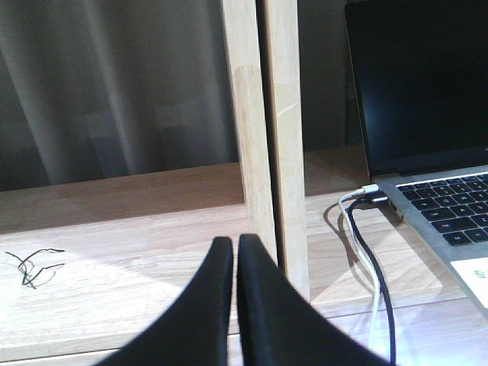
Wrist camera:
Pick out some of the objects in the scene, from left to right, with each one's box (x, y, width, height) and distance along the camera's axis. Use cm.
dark gray curtain: [0, 0, 237, 190]; 60.8 cm
black cable: [5, 249, 60, 40]; 38.5 cm
wooden post: [221, 0, 56, 261]; 21.8 cm
wooden post: [262, 0, 48, 299]; 22.2 cm
dark gray curtain: [297, 0, 64, 151]; 63.5 cm
gray laptop: [345, 0, 143, 316]; 46.2 cm

